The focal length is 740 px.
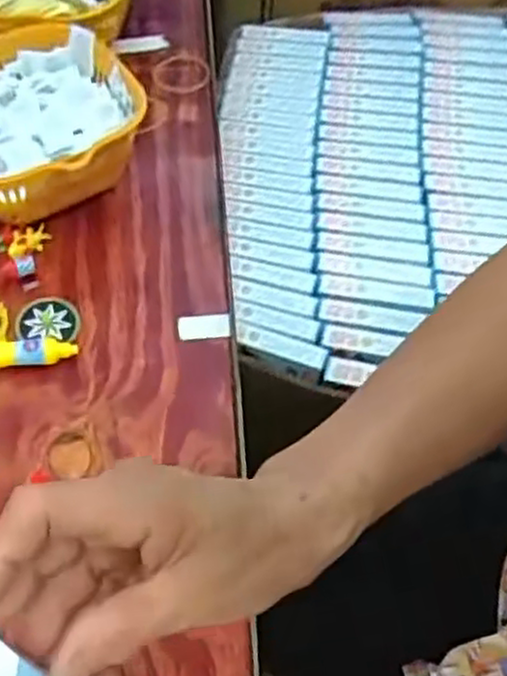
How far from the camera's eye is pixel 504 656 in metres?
0.344

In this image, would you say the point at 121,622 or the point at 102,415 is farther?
the point at 102,415

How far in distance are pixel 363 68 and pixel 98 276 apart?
1.426 ft

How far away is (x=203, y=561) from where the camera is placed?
0.252 meters

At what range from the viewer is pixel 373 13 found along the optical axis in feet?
2.777

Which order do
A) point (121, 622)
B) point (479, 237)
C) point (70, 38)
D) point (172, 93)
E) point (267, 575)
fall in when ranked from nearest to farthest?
point (121, 622) → point (267, 575) → point (70, 38) → point (172, 93) → point (479, 237)

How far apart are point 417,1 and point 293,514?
2.417 ft

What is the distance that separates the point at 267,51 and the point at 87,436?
1.757 ft

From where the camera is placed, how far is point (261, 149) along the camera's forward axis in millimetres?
714

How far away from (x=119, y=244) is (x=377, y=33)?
0.456 metres

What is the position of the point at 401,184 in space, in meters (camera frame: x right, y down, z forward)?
(0.127, -0.131, 0.697)

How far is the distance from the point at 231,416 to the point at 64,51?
29.5cm

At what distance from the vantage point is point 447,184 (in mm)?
700

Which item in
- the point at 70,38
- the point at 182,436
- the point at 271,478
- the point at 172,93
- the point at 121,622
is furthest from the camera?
the point at 172,93

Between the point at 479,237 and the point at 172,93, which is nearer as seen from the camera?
the point at 172,93

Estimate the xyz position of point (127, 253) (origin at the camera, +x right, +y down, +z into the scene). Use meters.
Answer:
(-0.085, -0.055, 0.496)

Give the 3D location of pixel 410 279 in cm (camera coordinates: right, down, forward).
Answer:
(12.4, -4.4, 62.5)

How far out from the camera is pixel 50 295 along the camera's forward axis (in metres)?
0.462

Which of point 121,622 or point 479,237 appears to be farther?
point 479,237

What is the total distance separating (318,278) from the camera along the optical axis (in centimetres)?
62.4

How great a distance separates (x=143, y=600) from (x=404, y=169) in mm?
548

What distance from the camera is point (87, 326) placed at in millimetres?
450

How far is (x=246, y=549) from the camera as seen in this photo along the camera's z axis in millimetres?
262
